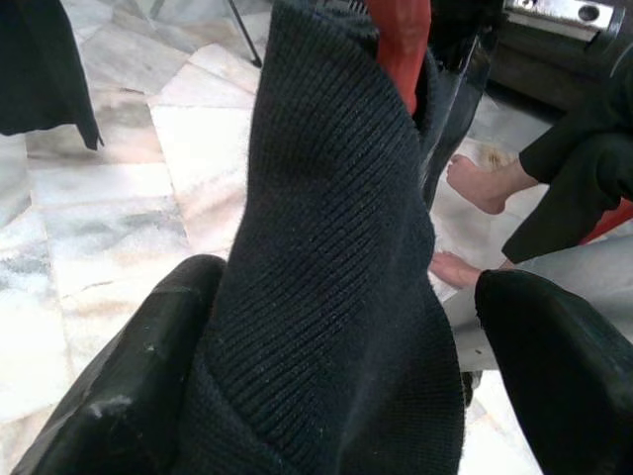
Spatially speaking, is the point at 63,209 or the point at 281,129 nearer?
the point at 281,129

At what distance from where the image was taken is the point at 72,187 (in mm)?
920

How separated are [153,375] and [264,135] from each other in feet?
0.14

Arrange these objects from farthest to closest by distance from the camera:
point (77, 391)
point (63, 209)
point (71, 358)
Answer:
1. point (63, 209)
2. point (71, 358)
3. point (77, 391)

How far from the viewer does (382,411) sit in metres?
0.10

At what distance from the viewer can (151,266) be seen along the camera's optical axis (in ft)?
2.81

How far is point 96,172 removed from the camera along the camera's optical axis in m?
0.95

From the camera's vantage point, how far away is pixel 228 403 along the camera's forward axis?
0.06 meters

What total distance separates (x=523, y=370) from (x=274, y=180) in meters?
0.06

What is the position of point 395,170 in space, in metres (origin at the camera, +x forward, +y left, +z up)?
(0.064, -0.012, 0.011)

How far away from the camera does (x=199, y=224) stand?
3.029 feet

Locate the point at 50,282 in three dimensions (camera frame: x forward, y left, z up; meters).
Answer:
(0.809, 0.545, -0.090)

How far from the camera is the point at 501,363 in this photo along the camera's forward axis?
91mm

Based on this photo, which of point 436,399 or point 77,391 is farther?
point 436,399

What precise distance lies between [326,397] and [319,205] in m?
0.03

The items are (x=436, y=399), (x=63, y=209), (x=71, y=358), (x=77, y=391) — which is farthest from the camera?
(x=63, y=209)

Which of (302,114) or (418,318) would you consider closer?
(302,114)

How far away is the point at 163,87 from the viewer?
1125mm

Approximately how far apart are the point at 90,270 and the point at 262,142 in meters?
0.90

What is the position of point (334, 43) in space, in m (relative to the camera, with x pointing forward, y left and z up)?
(0.060, -0.002, 0.029)

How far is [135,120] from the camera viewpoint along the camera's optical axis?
41.12 inches

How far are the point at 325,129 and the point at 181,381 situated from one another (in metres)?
0.04

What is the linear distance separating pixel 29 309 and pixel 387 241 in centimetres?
92.5
